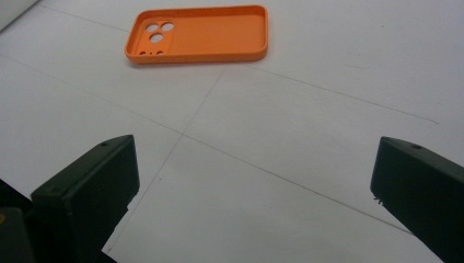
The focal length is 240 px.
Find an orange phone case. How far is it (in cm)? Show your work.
Location: (207, 34)
Endpoints: (129, 36), (267, 32)
Size in pixels = sqrt((267 - 129)^2 + (36 - 32)^2) = 138 px
Real size: about 15.7 cm
Distance from the camera = focal length * real size / size in pixels = 240 * 15.7 / 138 = 27.3 cm
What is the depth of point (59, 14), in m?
0.328
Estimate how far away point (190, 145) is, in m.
0.210
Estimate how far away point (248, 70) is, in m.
0.239
